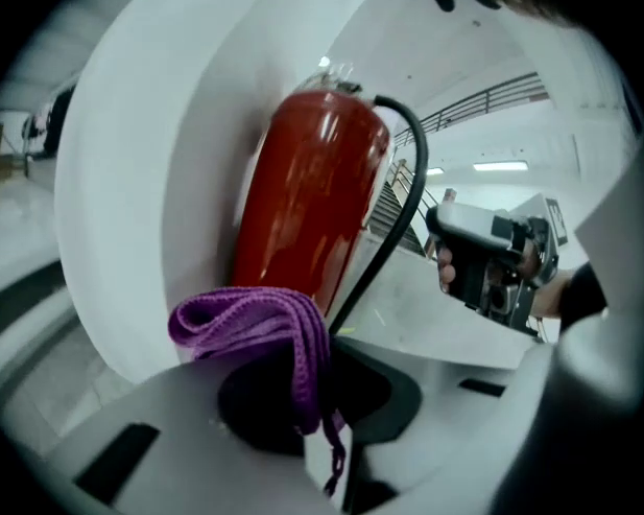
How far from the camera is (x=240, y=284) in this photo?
0.493 ft

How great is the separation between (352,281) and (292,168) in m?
0.22

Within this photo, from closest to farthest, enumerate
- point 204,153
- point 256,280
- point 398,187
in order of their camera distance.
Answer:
point 204,153, point 256,280, point 398,187

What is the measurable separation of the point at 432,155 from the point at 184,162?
4622 mm

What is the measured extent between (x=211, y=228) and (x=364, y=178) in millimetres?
145

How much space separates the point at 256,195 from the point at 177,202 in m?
0.07

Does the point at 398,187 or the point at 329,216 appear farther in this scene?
the point at 398,187

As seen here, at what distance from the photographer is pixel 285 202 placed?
0.12 m

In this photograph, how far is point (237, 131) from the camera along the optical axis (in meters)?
0.10

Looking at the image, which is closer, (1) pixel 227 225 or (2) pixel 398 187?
(1) pixel 227 225

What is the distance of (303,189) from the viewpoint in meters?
0.12

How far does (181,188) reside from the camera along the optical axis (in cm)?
7.0

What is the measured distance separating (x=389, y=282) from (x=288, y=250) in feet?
0.78

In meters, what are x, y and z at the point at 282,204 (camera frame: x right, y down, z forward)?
(-0.032, -0.043, 0.121)

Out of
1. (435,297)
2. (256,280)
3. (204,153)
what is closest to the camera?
(204,153)

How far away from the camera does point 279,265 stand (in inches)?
5.36

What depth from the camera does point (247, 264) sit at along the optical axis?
0.14 meters

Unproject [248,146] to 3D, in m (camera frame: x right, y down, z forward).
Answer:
(-0.074, -0.113, 0.132)

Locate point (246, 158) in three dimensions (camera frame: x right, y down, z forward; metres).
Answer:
(-0.078, -0.105, 0.139)

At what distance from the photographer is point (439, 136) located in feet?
7.95

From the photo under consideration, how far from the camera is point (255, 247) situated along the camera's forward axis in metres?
0.14

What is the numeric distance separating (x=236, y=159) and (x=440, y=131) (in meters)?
4.37

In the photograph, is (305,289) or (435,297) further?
(435,297)
